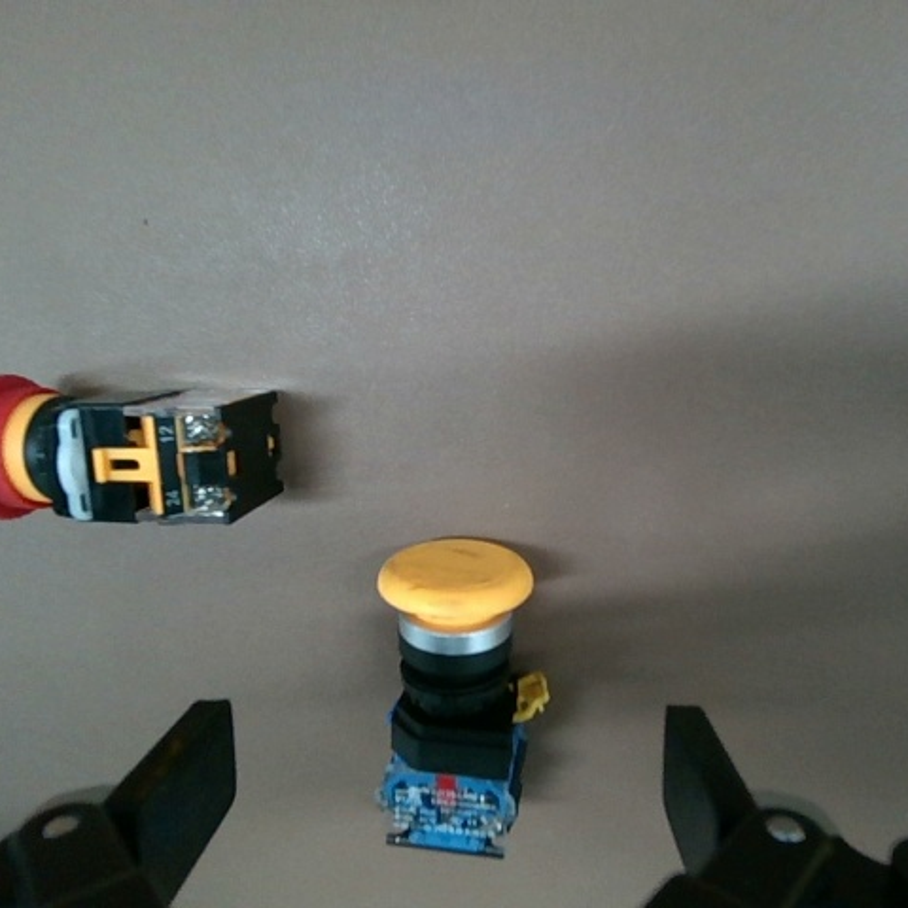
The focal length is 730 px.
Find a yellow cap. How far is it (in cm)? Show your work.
Position in the image: (453, 585)
Endpoints: (379, 585), (532, 585)
Size in the image = 532 − 379 = 153 px
Real size ≈ 3.8 cm
Distance = focal length × real size ÷ size in the image = 730 × 3.8 ÷ 153 = 18.1 cm
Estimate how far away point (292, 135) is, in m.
0.186
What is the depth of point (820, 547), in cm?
18.8
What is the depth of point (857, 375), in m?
0.178
